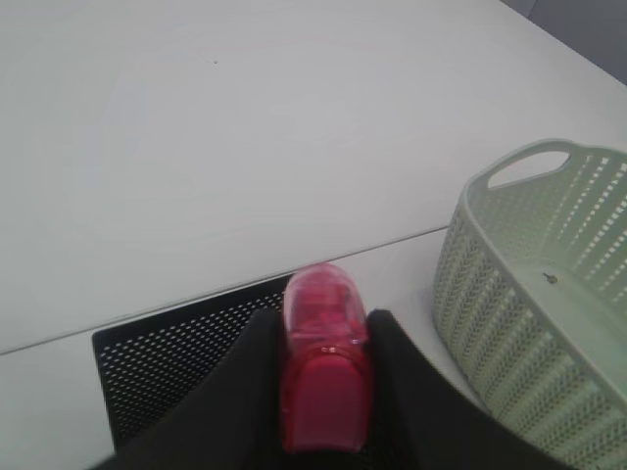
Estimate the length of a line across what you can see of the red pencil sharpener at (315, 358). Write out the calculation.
Actual size ≈ 1.6 cm
Opposite edges: (287, 358), (367, 358)
Apparent size = 367 - 287 = 80 px
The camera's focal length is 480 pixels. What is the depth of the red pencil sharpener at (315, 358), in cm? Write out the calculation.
Depth = focal length × actual size / apparent size = 480 × 1.6 / 80 = 9.6 cm
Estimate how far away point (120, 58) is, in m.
0.451
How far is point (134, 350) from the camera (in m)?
0.145
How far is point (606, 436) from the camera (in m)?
0.185
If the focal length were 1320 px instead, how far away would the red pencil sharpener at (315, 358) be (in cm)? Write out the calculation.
Depth = focal length × actual size / apparent size = 1320 × 1.6 / 80 = 26.4 cm
